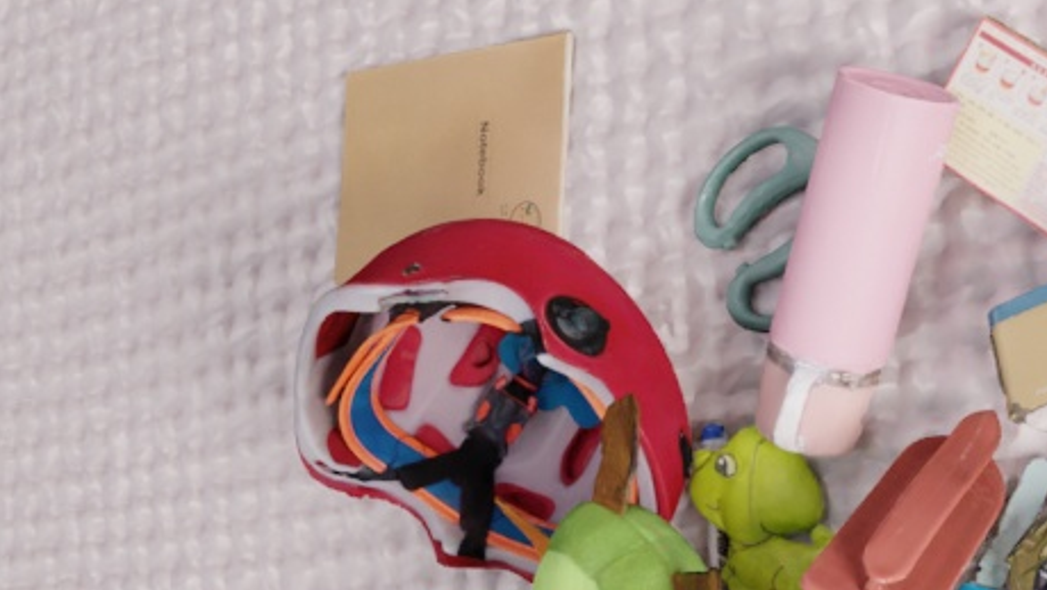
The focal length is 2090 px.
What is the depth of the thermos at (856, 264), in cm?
108.1
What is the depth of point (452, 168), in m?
1.343
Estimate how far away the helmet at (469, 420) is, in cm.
118.7
